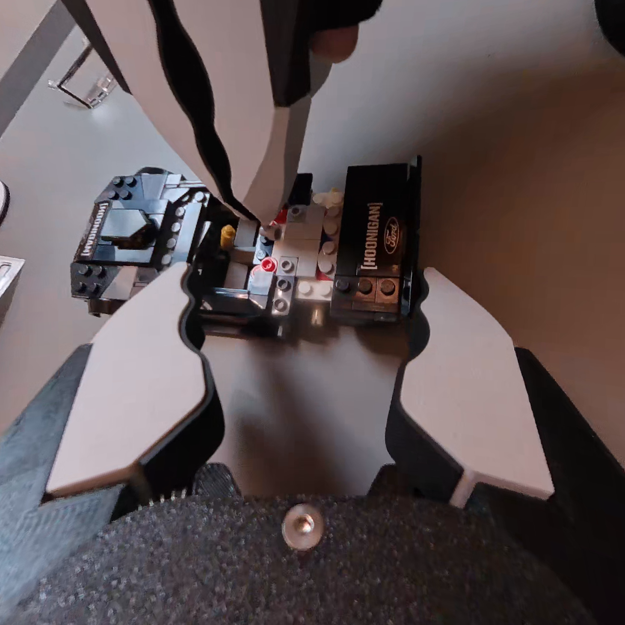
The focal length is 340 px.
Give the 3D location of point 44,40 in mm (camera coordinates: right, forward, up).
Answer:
(-230, 277, 234)

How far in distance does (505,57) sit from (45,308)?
280 mm

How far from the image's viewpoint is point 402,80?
0.18 m

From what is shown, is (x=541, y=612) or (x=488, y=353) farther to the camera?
(x=488, y=353)

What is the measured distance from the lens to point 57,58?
0.867ft

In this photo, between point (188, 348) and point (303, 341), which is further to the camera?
point (303, 341)

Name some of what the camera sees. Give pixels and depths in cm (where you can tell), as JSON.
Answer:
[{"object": "partly built black lego car", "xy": [379, 234], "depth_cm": 12.8}, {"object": "clear stand", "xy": [85, 92]}]

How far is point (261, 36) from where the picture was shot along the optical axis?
0.07 meters

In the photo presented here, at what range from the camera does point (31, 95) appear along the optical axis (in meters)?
0.26

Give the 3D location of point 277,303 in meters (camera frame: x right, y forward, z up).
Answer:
(-0.014, 0.136, 0.004)

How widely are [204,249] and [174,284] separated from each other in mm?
48

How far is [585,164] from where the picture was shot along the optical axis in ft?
0.47

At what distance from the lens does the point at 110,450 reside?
64 mm

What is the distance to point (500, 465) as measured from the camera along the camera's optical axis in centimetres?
6.4

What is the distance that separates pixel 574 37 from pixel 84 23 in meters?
0.21

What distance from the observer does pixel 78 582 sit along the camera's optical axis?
46 millimetres

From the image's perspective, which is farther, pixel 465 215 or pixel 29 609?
pixel 465 215

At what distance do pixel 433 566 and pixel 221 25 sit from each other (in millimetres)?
112
